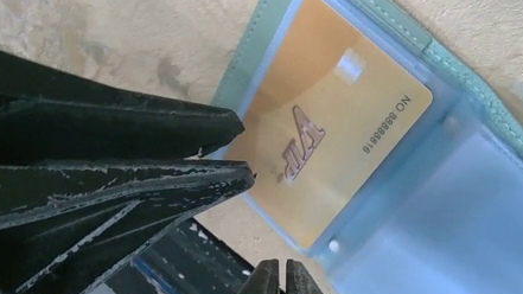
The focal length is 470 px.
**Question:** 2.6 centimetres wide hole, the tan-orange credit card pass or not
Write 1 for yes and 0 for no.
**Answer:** 0

